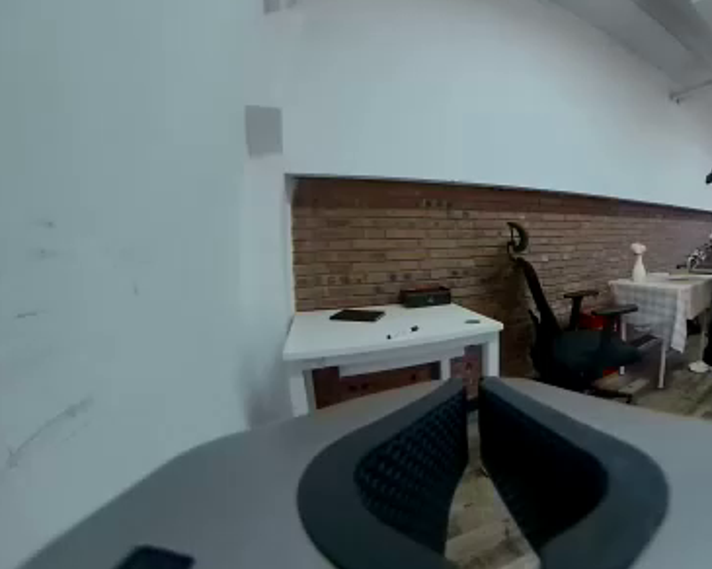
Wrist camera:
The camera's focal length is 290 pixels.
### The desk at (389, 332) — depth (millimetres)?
Approximately 1142 millimetres.

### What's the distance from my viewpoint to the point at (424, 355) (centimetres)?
Approximately 109.2 centimetres.

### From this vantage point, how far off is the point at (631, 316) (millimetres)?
Approximately 1476 millimetres.

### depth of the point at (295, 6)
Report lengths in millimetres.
Approximately 1219 millimetres.

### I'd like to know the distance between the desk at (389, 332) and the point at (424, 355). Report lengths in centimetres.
Approximately 15.9 centimetres.

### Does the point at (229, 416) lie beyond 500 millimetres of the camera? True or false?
True.

